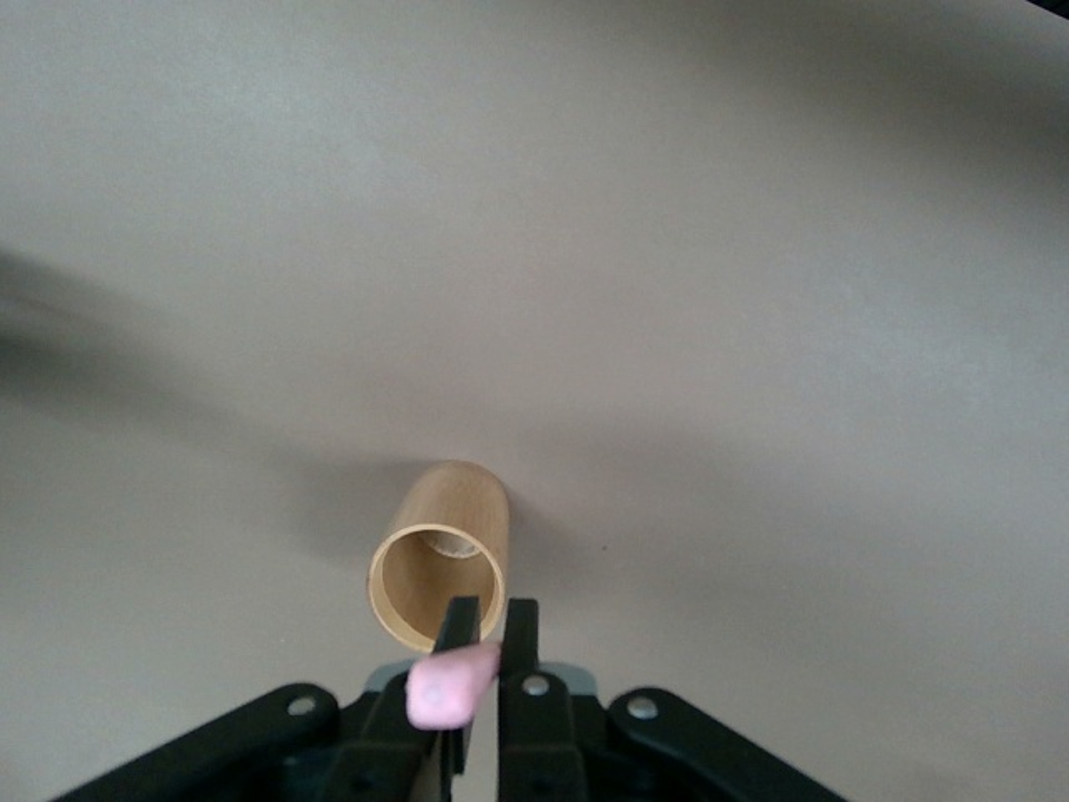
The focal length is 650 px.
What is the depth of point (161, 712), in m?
0.532
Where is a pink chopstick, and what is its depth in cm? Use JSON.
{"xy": [451, 685], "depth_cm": 11.5}
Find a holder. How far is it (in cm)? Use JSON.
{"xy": [438, 575], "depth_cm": 45.9}
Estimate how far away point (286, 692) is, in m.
0.112
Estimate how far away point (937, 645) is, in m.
0.532
